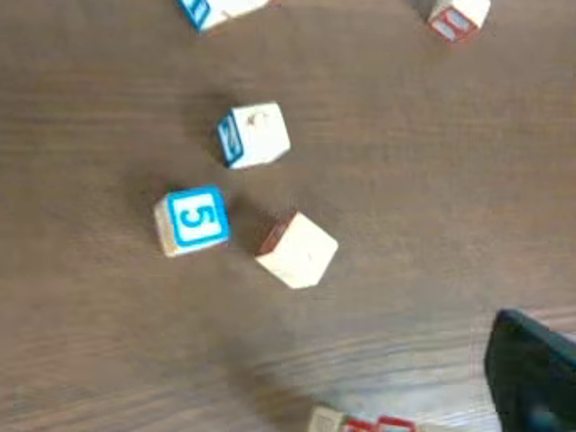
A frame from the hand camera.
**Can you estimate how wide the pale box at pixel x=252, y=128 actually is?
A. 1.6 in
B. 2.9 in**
A. 1.6 in

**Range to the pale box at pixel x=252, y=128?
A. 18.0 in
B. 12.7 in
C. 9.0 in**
B. 12.7 in

